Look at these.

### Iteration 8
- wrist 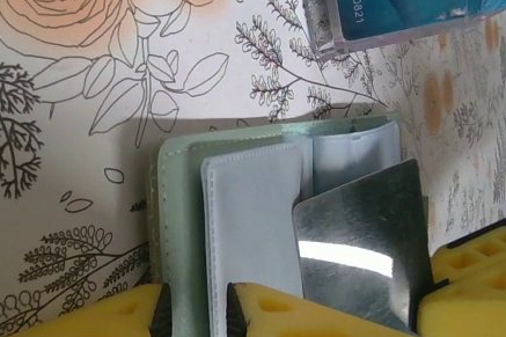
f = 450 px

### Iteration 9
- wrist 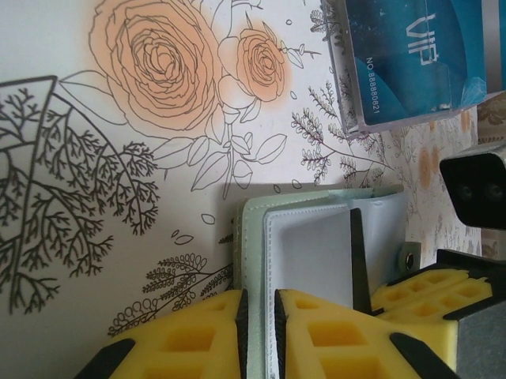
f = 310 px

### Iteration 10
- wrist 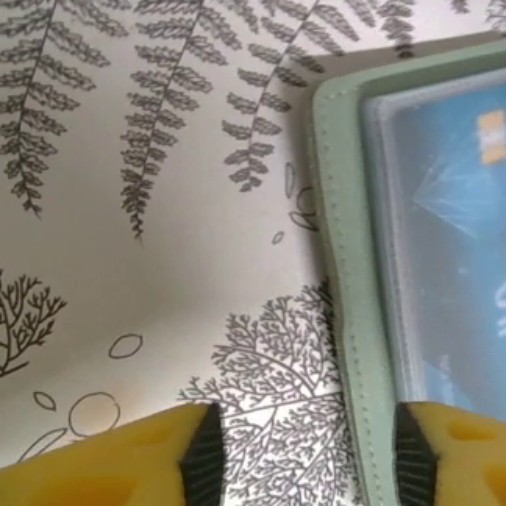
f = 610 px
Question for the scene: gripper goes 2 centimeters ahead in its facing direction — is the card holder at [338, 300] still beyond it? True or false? true
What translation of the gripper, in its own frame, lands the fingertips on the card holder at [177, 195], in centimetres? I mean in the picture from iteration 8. left 0.5 centimeters, up 1.6 centimeters, forward 1.6 centimeters
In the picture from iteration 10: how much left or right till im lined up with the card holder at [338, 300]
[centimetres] right 0.6 centimeters
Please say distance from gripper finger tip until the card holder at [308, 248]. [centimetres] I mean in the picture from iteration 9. 3.8 centimeters
